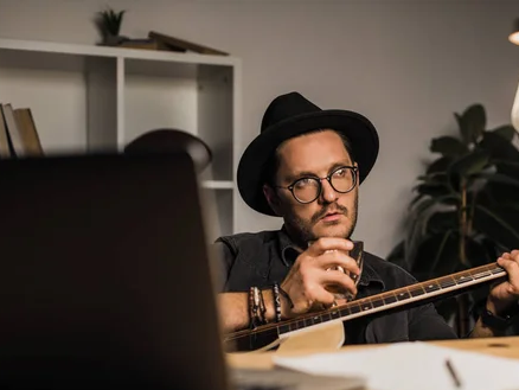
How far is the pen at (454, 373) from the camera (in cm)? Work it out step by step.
Opposite edges: (446, 359), (460, 387)
Physical span across the view ~ 2.7 cm
Apparent span = sqrt((460 - 446)**2 + (387 - 359)**2) = 31 px
Focal length ~ 860 px
Depth = focal length * physical span / apparent span = 860 * 2.7 / 31 = 74.9 cm
